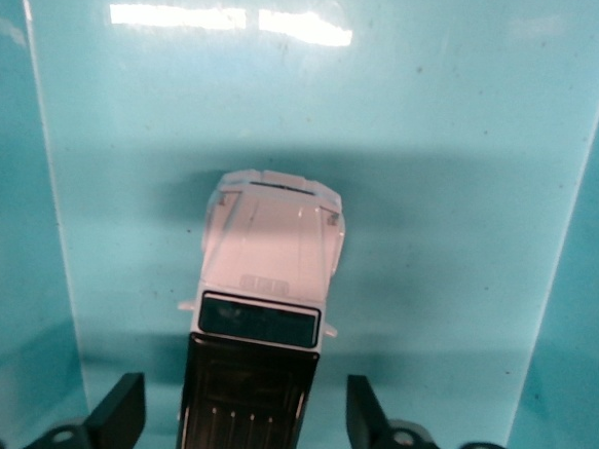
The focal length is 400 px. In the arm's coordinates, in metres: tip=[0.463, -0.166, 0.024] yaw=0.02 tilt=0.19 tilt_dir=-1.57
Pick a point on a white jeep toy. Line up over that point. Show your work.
White jeep toy: at (267, 304)
Where the gripper would land: (248, 389)
Offset right in the picture ≈ 0.008 m
Offset up in the picture ≈ 0.049 m
Picture right, in the arm's axes = (cos(yaw), sin(yaw)) = (cos(0.02), sin(0.02)) = (1.000, 0.020)
Picture up, in the arm's axes = (-sin(yaw), cos(yaw)) = (-0.020, 1.000)
Move = offset right * picture right + offset up * picture up = 0.008 * (1.000, 0.020) + 0.049 * (-0.020, 1.000) = (0.007, 0.049) m
Goal = tip + move = (0.463, -0.166) + (0.007, 0.049) = (0.470, -0.117) m
Length of the move = sqrt(0.007^2 + 0.049^2) = 0.049 m
Lined up already (within 0.02 m)? 0.049 >= 0.02, so no
